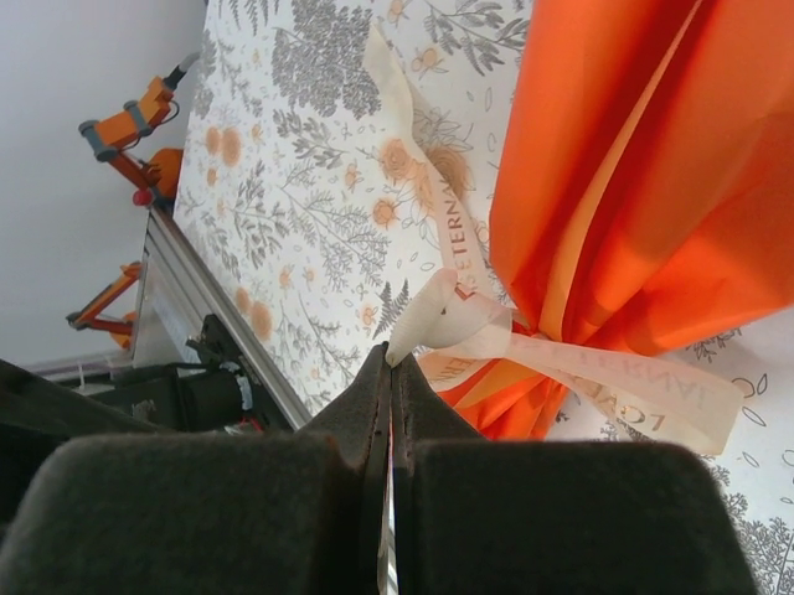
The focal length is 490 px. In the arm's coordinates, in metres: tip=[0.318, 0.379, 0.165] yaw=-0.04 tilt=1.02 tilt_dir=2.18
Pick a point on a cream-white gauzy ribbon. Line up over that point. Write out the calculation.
Cream-white gauzy ribbon: pixel (671, 402)
Going straight down, the gripper lands at: (464, 341)
Gap right in the image: about 0.049 m
Gap up in the image: about -0.028 m
Image right, in the arm's axes = (cos(yaw), sin(yaw)) = (cos(-0.04), sin(-0.04)) = (0.999, -0.040)
Image up, in the arm's axes = (-sin(yaw), cos(yaw)) = (0.040, 0.999)
Move = gap right * image right + gap up * image up = 0.049 * (0.999, -0.040) + (-0.028) * (0.040, 0.999) = (0.048, -0.030) m
New position = tip + move = (0.318, 0.379) + (0.048, -0.030) = (0.366, 0.349) m
Distance to move = sqrt(0.048^2 + (-0.030)^2) = 0.057 m
Lined up already (within 0.02 m)? 0.057 >= 0.02, so no
